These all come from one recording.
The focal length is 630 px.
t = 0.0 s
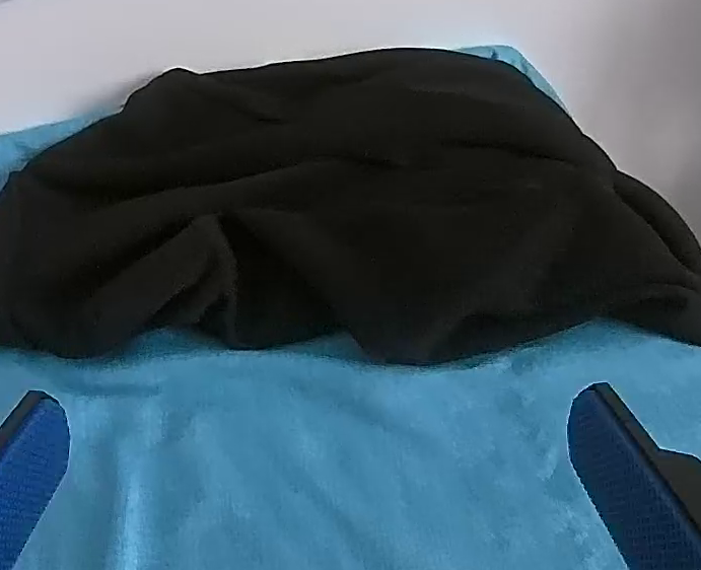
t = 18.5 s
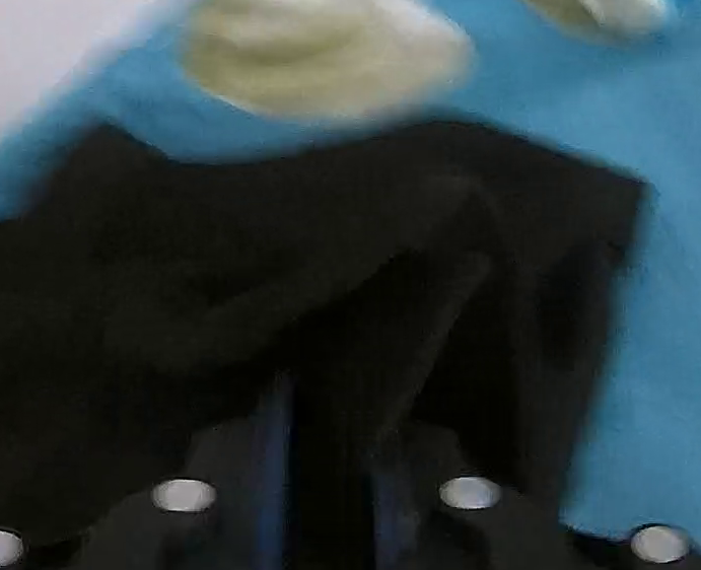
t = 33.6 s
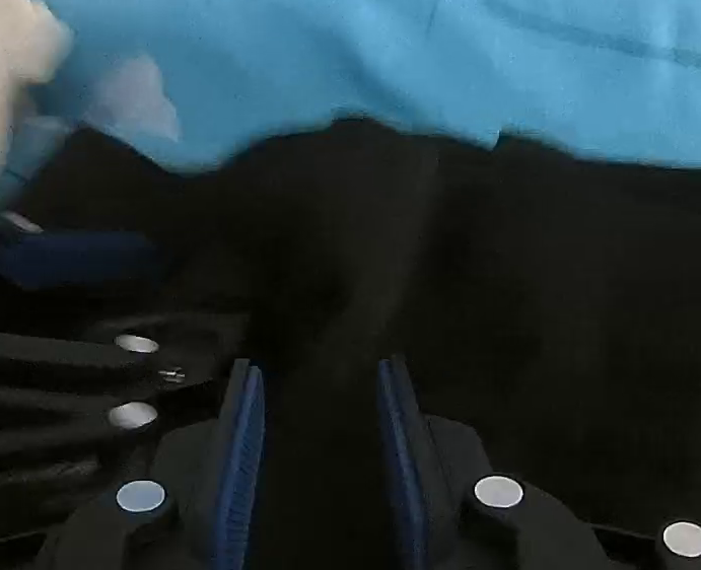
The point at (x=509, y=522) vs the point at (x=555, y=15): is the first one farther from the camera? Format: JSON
{"estimate": false}
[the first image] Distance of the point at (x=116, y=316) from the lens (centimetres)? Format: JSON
{"estimate_cm": 22.8}
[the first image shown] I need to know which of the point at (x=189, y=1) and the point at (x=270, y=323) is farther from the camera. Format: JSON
{"estimate": "point at (x=189, y=1)"}
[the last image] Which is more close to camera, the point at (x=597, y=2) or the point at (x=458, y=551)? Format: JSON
{"estimate": "point at (x=458, y=551)"}
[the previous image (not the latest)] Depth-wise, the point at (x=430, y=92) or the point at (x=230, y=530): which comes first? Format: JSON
{"estimate": "point at (x=230, y=530)"}
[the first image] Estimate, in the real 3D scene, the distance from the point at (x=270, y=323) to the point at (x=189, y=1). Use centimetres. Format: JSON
{"estimate_cm": 17.3}
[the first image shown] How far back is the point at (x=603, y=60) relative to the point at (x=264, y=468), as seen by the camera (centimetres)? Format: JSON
{"estimate_cm": 14.6}
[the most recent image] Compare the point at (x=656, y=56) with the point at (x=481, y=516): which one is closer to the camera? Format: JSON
{"estimate": "point at (x=481, y=516)"}
